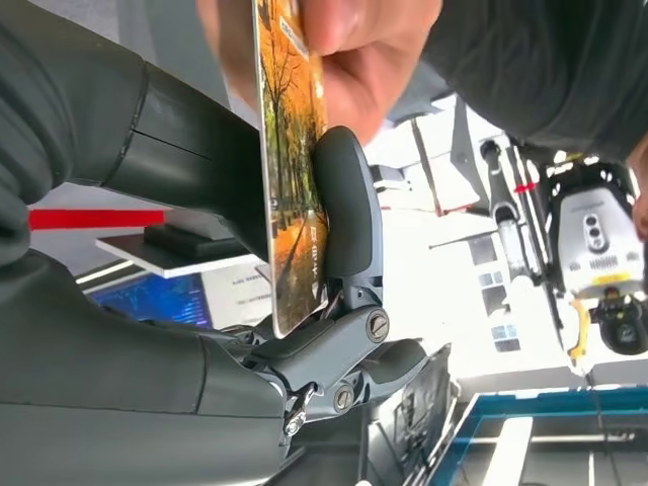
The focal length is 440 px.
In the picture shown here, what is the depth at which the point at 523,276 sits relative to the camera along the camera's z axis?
1664 mm

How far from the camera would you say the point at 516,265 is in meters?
1.663

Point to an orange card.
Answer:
(294, 172)

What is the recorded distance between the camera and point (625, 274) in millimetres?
1501

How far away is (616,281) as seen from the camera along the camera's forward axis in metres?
1.516

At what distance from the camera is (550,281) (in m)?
1.635
